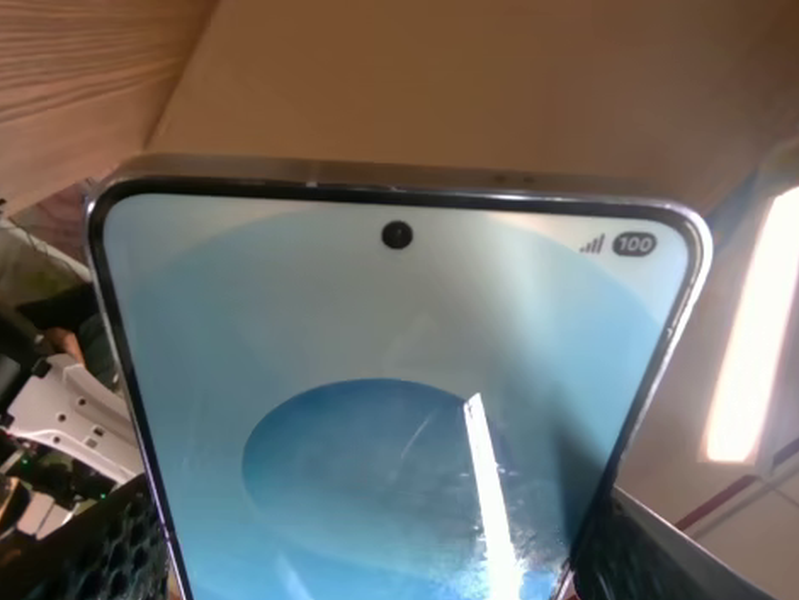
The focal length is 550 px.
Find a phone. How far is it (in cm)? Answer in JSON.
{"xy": [395, 328], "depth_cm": 7.2}
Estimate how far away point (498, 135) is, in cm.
85.3
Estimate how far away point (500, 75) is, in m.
0.811
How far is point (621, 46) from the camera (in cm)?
78.9
